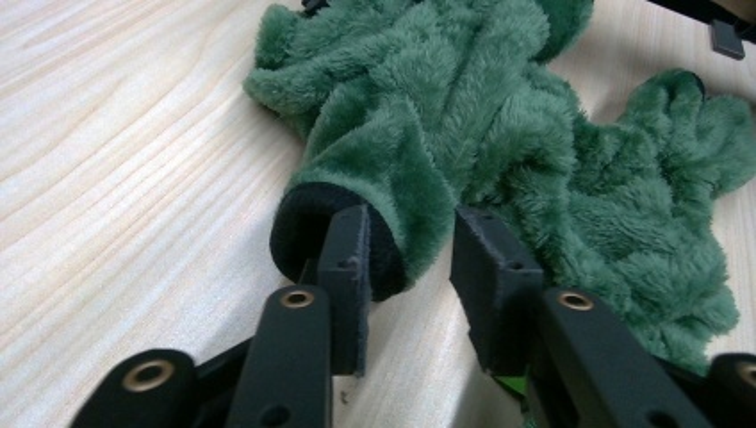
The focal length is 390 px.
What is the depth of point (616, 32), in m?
0.275
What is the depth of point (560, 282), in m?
0.133
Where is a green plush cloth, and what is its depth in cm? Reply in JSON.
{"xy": [434, 115], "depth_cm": 13.5}
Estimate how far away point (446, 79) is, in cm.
13.7
